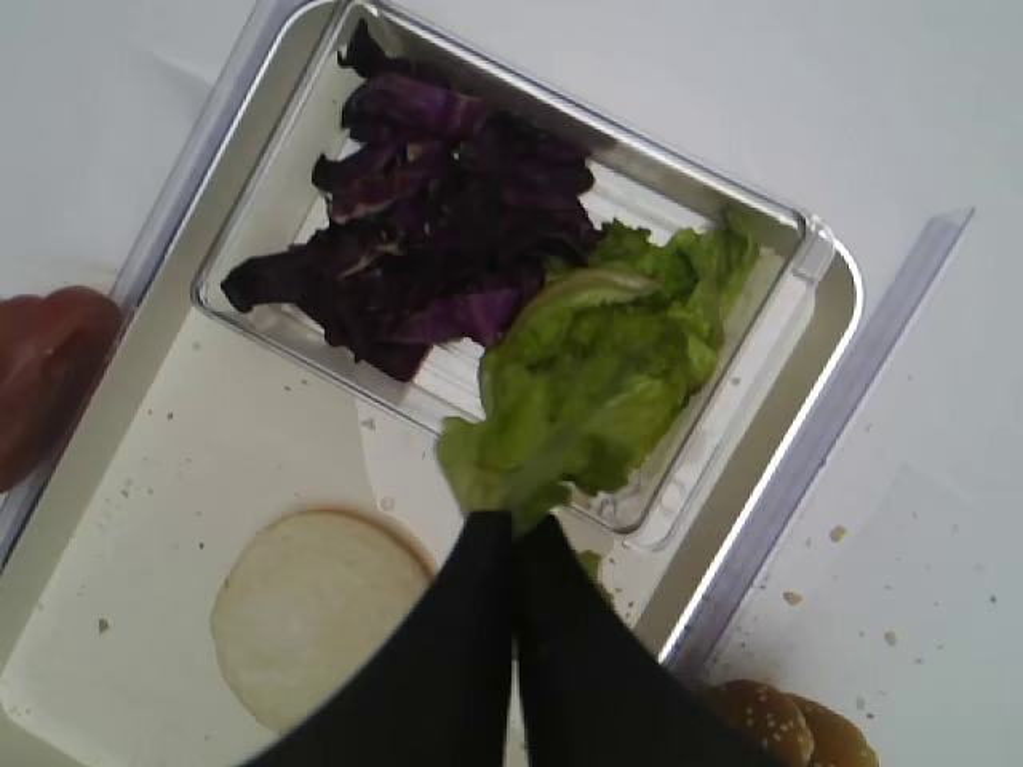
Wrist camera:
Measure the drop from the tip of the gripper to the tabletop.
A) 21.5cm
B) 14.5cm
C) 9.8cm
A
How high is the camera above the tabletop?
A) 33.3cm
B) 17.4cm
A
